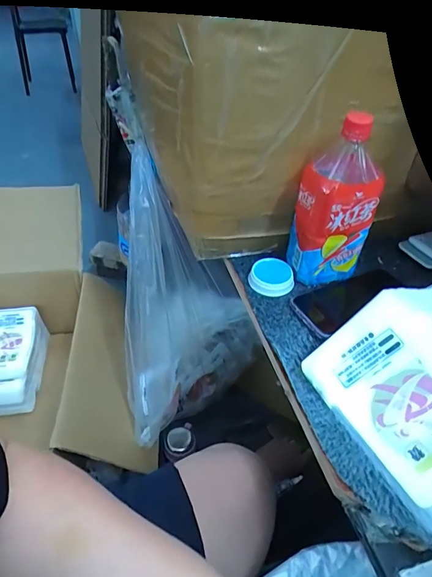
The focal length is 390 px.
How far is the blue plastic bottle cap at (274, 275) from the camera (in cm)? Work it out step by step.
Endpoints: (247, 278), (294, 278)
Real span ≈ 6.5 cm
Apparent span = 294 - 247 = 47 px
Depth = focal length · real span / apparent span = 390 · 6.5 / 47 = 53.9 cm
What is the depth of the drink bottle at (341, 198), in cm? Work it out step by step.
Endpoints: (365, 112), (309, 286)
Real span ≈ 22.8 cm
Apparent span = √((365 - 309)² + (286 - 112)²) = 183 px
Depth = focal length · real span / apparent span = 390 · 22.8 / 183 = 48.6 cm
